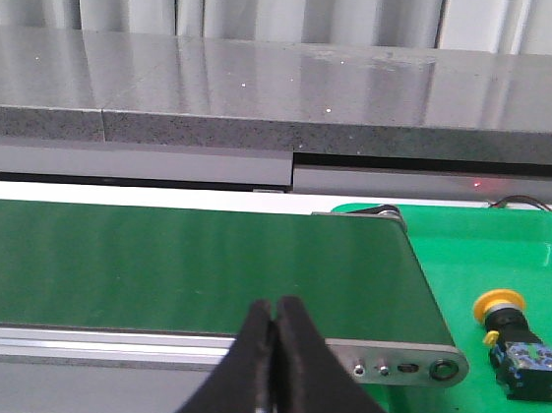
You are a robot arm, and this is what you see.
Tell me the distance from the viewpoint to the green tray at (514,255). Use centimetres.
49.9 centimetres
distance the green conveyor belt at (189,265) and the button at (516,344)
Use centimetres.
22.9 centimetres
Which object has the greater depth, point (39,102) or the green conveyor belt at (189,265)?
Point (39,102)
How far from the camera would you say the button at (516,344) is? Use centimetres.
33.4 centimetres
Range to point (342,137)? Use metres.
0.570 metres
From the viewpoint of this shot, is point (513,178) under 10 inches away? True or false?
False
